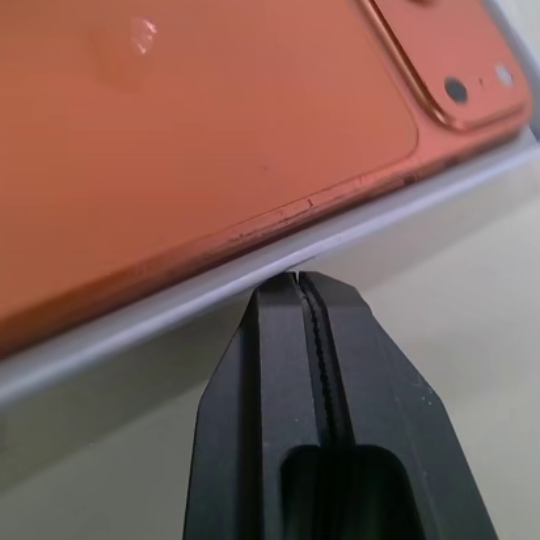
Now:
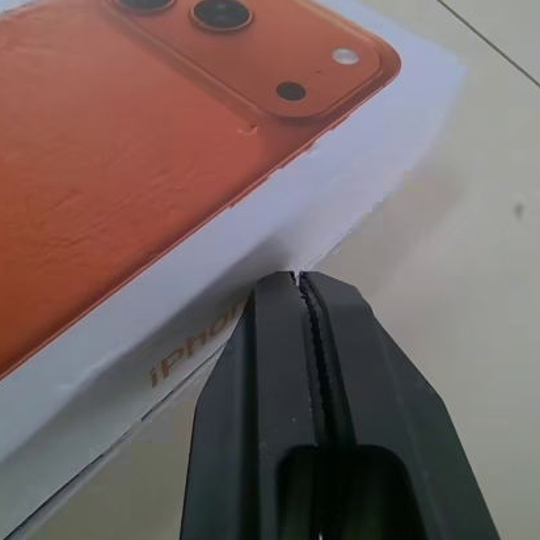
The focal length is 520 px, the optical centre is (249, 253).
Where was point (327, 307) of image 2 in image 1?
on the gripper
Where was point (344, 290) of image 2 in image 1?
on the gripper
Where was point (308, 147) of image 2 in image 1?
moved
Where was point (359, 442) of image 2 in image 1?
on the gripper
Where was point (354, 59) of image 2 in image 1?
moved
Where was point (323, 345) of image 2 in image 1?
on the gripper
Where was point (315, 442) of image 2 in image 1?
on the gripper
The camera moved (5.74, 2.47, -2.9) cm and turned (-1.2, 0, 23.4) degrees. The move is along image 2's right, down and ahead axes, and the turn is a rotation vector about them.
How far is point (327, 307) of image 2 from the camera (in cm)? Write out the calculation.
In image 1: it moves with the camera, so can't triangulate
Depth by eye ≈ 8.4 cm
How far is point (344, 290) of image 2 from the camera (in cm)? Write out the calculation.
In image 1: it moves with the camera, so can't triangulate
Depth by eye ≈ 9.1 cm
